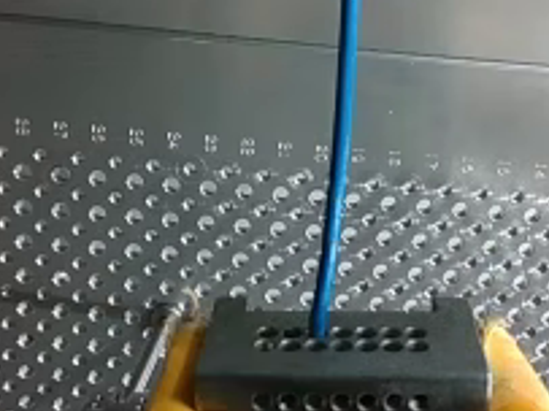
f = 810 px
How far into the scene is the point at (x=68, y=306), counting from the camera? ~47.3 cm
distance camera the point at (x=133, y=344) ~47.7 cm
How far into the scene is the point at (x=504, y=47), counting from the camera? ~42.0 cm
Quick one: depth of the point at (x=22, y=190)? ~45.6 cm
Camera-to-point at (x=174, y=66) range? ~43.2 cm
